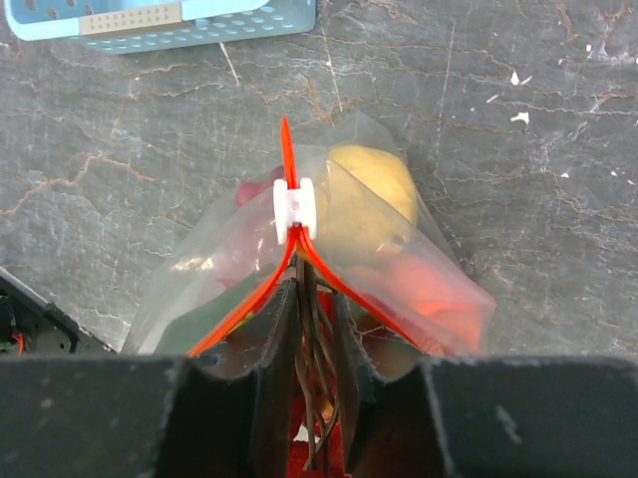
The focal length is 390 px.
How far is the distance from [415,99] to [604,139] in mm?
119

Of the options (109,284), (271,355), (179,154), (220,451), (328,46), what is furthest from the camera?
(109,284)

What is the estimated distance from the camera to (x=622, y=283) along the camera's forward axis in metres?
0.245

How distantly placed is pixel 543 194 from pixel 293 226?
0.661ft

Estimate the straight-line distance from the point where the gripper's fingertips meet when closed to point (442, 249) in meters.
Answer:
0.156

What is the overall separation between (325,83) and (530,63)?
0.448 ft

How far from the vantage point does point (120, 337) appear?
0.389 m

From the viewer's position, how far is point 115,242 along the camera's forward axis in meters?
0.373

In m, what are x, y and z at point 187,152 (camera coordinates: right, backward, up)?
(-0.112, -0.333, 0.075)

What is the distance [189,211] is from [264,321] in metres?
0.264

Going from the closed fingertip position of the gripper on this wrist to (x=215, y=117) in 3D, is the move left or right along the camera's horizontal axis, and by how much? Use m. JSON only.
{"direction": "left", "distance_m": 0.083}

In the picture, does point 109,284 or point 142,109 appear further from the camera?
point 109,284

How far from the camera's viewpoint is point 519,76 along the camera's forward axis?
0.811ft

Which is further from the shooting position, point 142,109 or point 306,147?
point 142,109

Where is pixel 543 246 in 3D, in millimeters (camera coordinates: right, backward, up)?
(149, -256, -4)

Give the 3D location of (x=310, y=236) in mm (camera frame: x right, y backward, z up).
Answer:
(-3, -125, 1)

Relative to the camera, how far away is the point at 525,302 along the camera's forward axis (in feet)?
0.868

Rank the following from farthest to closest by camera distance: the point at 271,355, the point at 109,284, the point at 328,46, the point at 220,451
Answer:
1. the point at 109,284
2. the point at 328,46
3. the point at 271,355
4. the point at 220,451

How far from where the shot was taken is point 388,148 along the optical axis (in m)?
0.280

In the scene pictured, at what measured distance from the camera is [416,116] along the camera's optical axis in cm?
27.1

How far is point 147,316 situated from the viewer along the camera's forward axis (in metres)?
0.350

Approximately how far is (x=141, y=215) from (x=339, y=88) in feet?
0.701

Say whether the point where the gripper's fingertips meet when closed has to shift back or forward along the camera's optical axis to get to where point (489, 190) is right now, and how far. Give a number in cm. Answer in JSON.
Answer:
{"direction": "forward", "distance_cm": 11.3}

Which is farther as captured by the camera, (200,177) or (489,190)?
(200,177)

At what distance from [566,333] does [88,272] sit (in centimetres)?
42.2

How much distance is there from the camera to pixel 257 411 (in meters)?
0.060

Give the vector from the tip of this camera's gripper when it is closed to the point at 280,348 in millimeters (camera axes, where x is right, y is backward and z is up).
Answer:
(-7, 61, -8)
